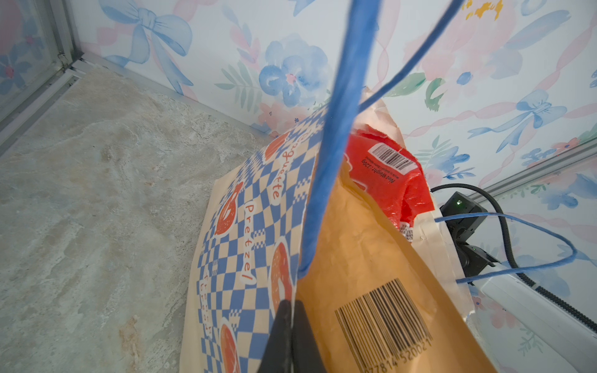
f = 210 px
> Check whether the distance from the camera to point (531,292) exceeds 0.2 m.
Yes
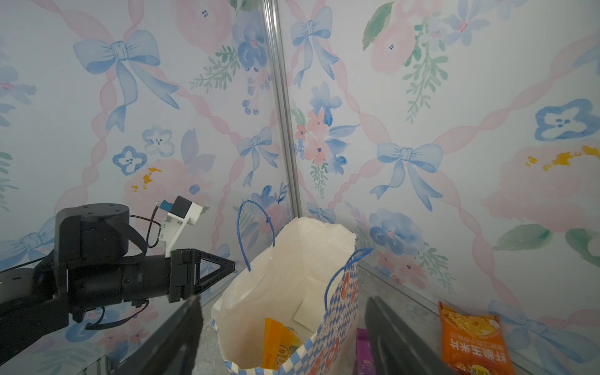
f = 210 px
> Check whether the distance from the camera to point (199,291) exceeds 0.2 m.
Yes
